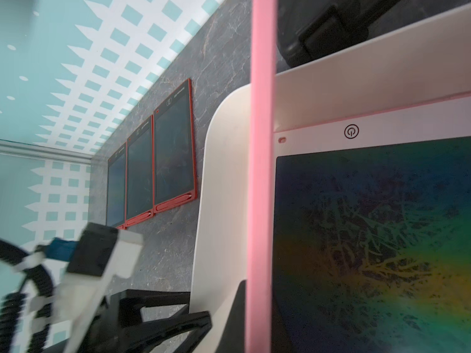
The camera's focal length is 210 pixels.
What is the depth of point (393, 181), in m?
0.16
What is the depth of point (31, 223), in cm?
70.1
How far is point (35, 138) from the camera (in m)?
0.71
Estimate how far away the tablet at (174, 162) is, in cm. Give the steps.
True size ≈ 22.4 cm
Endpoints: (174, 90), (175, 206)
Size in the image = √((175 - 174)² + (206 - 90)²) = 116 px
Depth = focal length × true size / size in the image = 210 × 22.4 / 116 = 40.6 cm
